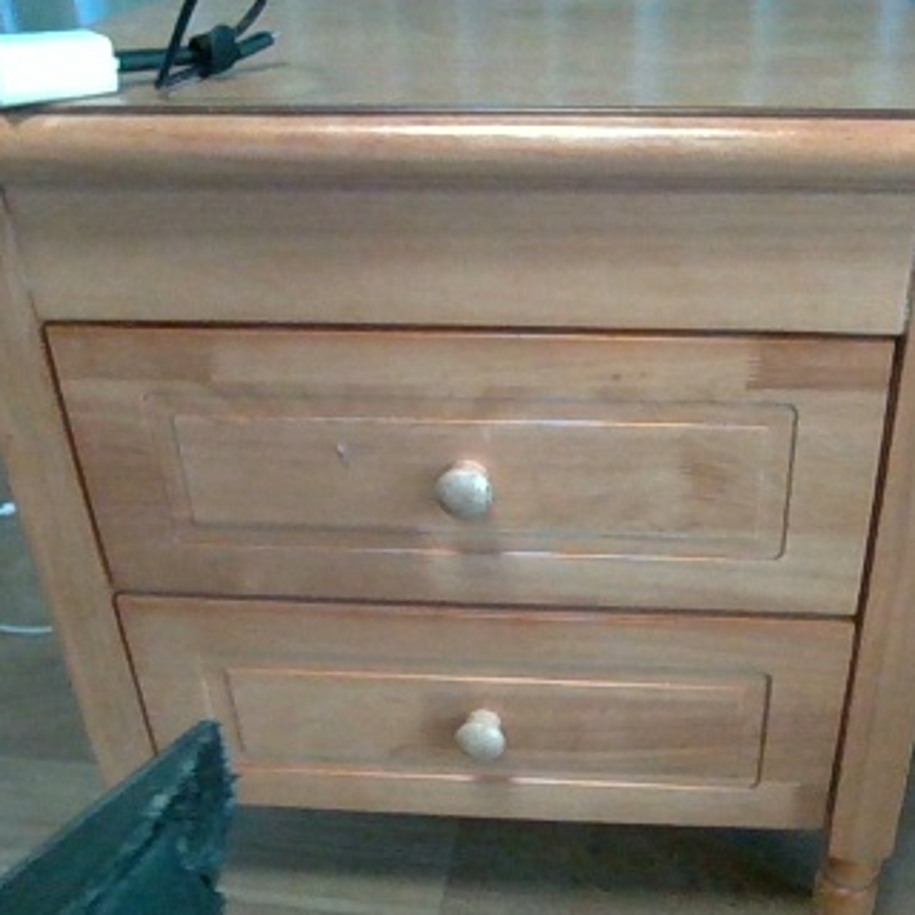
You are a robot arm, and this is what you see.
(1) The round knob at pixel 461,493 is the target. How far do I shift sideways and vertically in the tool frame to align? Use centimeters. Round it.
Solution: 6 centimetres left / 19 centimetres down
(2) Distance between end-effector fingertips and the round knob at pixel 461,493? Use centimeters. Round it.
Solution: 42 centimetres
